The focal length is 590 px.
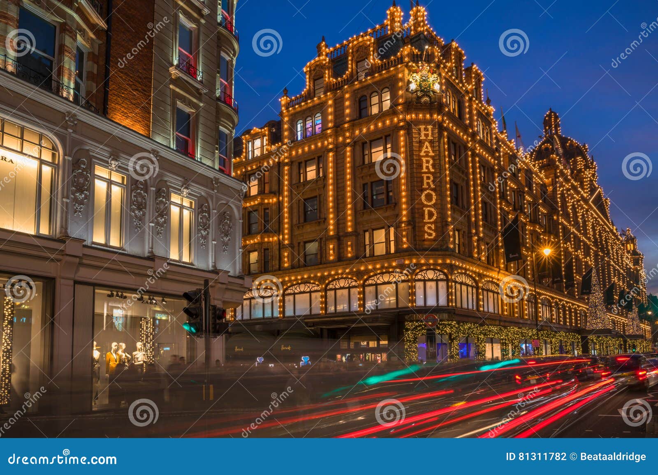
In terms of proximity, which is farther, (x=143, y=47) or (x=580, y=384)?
(x=580, y=384)

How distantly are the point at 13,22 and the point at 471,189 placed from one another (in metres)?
40.8

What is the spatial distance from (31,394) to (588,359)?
31179mm

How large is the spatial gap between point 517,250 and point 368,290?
39.9ft

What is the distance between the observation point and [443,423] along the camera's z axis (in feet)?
50.5

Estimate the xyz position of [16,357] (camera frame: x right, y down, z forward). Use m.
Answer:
(-9.52, 3.66, 17.95)

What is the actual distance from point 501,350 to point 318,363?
2406cm

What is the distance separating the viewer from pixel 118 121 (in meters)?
22.8

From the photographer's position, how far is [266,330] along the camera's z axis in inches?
2115

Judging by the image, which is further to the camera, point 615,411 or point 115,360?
point 115,360

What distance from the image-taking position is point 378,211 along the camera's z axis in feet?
160

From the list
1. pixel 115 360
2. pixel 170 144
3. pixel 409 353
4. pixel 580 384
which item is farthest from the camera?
pixel 409 353

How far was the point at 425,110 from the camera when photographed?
47.8m

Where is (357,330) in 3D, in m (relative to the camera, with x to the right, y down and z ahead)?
(2.38, 7.73, 49.00)

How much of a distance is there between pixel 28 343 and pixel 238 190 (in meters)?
13.2

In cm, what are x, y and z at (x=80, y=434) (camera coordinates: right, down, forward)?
(-565, 449, 1339)

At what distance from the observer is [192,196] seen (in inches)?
1025

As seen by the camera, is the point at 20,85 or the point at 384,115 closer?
the point at 20,85

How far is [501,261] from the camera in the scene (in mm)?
57688

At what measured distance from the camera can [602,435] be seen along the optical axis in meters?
13.7

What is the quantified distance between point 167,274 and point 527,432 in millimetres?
15383

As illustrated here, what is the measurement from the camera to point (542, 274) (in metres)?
56.6

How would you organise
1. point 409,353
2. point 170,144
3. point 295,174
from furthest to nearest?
1. point 295,174
2. point 409,353
3. point 170,144
